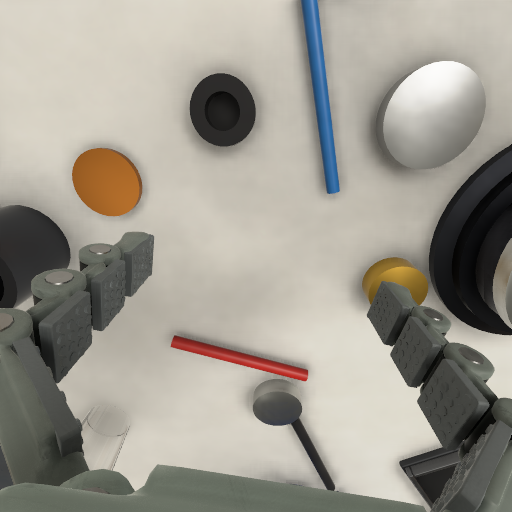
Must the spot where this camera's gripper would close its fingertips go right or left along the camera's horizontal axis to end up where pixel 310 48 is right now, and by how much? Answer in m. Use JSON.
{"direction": "right", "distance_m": 0.029}

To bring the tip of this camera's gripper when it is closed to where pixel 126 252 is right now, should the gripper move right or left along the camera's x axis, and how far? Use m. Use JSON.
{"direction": "left", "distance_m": 0.059}

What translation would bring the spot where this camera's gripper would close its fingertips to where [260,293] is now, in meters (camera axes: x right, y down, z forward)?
(-0.001, 0.024, 0.116)

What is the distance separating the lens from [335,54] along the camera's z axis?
18.9 centimetres

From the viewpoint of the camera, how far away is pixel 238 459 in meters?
0.37

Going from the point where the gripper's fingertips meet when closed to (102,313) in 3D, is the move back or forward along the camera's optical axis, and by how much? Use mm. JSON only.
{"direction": "back", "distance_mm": 45}

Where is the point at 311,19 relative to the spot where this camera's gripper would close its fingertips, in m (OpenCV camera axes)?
(0.029, -0.154, 0.025)

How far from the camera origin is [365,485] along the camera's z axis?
37.9 centimetres

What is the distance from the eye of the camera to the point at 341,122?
20.6 cm

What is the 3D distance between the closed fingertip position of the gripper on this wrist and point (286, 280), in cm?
11.3

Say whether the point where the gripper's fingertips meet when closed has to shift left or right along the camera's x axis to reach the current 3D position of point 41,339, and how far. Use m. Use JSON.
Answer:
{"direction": "left", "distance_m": 0.063}

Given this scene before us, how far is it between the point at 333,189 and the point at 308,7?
0.11m

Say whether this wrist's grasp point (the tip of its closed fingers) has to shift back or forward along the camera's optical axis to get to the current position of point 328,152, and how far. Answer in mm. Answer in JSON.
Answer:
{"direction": "forward", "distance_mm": 56}

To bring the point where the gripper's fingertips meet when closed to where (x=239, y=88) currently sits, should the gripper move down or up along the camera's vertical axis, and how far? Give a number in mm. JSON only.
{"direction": "up", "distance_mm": 120}

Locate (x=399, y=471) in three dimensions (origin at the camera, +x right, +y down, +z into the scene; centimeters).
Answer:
(18.1, 27.3, 36.4)

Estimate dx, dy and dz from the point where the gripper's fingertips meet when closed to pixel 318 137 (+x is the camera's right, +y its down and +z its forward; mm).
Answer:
(41, -97, 61)

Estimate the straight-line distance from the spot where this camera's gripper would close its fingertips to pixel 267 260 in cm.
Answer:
10.3

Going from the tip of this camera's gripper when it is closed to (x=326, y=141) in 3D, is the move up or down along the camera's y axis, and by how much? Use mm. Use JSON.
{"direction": "up", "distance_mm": 91}
